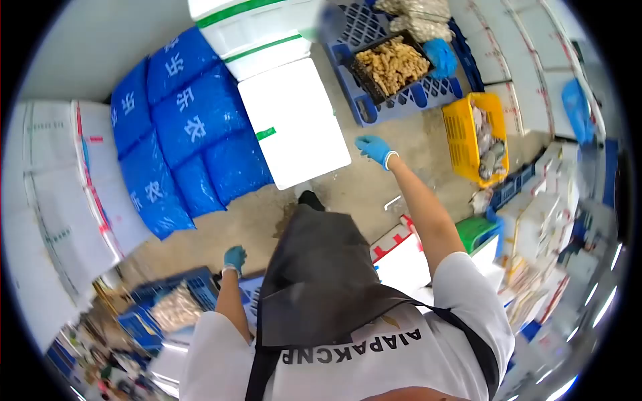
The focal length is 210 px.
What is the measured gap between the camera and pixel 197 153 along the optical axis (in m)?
0.931

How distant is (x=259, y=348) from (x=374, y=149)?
21.07 inches

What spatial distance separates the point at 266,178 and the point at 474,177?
1.432m

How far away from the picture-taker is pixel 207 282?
4.223 feet

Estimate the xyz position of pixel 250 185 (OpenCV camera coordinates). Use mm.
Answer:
(-349, -68, 1050)

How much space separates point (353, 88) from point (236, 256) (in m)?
1.120

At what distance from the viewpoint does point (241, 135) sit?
91.8 centimetres

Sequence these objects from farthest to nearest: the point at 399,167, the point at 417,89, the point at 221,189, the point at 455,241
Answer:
the point at 417,89 > the point at 221,189 > the point at 399,167 > the point at 455,241

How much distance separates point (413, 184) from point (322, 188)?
38.75 inches

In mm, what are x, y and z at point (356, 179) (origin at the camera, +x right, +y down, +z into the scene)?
(276, -133, 1406)

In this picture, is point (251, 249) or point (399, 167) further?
point (251, 249)

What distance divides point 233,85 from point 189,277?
130.5cm

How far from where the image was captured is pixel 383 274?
108.9 centimetres

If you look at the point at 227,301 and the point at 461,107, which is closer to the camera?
the point at 227,301

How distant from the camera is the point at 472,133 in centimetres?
107.5

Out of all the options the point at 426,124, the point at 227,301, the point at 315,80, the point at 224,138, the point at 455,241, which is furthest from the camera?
the point at 426,124

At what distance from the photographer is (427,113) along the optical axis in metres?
1.350

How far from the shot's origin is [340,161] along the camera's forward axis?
0.918 meters

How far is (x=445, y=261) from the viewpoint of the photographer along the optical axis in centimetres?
28.3

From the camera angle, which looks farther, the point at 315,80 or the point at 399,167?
the point at 315,80

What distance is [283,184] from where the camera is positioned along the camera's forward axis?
901 millimetres

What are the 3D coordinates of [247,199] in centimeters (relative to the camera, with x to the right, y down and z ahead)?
(-44.7, 0.4, 127.2)

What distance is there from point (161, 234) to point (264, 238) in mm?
710
